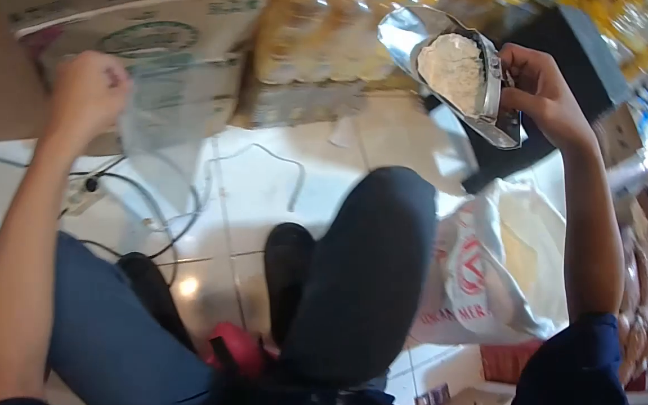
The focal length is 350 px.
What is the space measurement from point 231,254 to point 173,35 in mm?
494

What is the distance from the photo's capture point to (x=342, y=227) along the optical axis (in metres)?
0.467

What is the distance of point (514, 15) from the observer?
0.739m

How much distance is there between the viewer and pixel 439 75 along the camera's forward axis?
0.299 meters

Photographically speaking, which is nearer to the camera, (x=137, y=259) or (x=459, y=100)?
(x=459, y=100)

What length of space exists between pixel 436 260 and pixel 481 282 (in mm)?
138

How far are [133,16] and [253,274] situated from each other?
58.4 centimetres

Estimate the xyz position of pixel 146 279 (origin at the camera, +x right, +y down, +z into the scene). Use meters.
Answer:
(-0.380, 0.176, 0.665)

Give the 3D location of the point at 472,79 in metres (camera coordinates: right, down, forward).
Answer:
(0.146, -0.114, 0.296)

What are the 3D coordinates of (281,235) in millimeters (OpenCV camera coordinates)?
(-96, 76, 785)

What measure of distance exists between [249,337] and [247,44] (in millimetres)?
529

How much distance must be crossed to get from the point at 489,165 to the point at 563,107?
2.685 ft

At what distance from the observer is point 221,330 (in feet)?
2.143

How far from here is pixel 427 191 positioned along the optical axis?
42.6cm

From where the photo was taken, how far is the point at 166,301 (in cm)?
67.2

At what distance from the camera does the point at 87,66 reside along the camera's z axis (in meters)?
0.228

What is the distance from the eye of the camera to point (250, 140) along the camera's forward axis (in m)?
0.829

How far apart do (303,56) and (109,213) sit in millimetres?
528

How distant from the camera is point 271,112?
79.3 cm
